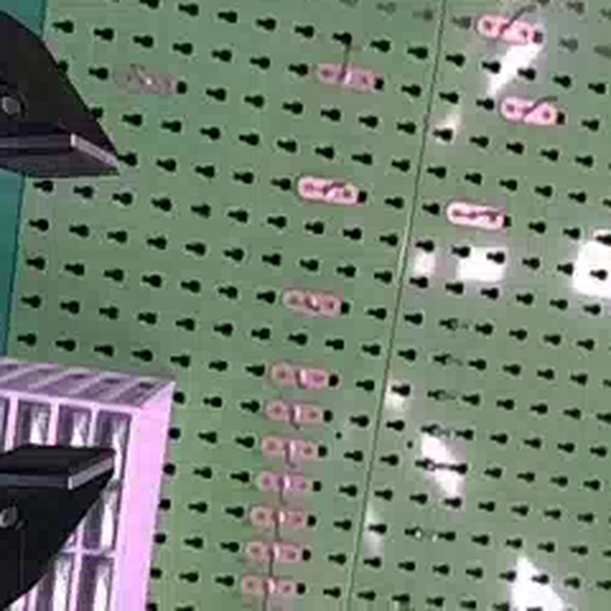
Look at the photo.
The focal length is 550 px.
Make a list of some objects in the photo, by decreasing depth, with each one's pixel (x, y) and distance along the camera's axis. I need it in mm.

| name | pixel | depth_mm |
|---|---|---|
| pink pegboard hook | [281, 553] | 756 |
| pink pegboard hook | [296, 484] | 750 |
| pink pegboard hook | [266, 518] | 750 |
| pink pegboard hook | [273, 446] | 743 |
| pink pegboard hook | [281, 411] | 740 |
| pink pegboard hook | [459, 212] | 737 |
| pink pegboard hook | [286, 375] | 736 |
| pink pegboard hook | [546, 113] | 734 |
| pink pegboard hook | [301, 301] | 730 |
| pink pegboard hook | [309, 189] | 722 |
| pink pegboard hook | [510, 29] | 720 |
| pink pegboard hook | [350, 77] | 710 |
| pink pegboard hook | [138, 80] | 691 |

